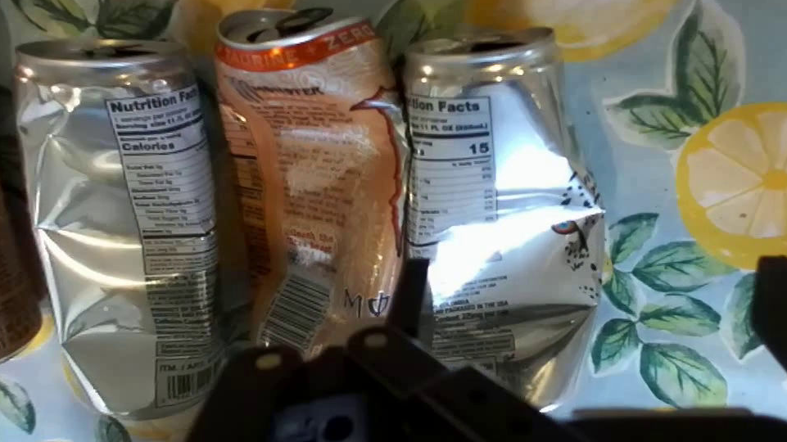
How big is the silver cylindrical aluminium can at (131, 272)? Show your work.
Physical size ≈ 15.8 cm
Opposite edges: (100, 40), (151, 418)
Apparent size = sqrt((151 - 100)^2 + (418 - 40)^2) = 381 px
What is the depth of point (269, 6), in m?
0.24
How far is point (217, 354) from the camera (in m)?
0.27
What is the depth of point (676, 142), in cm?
24.8
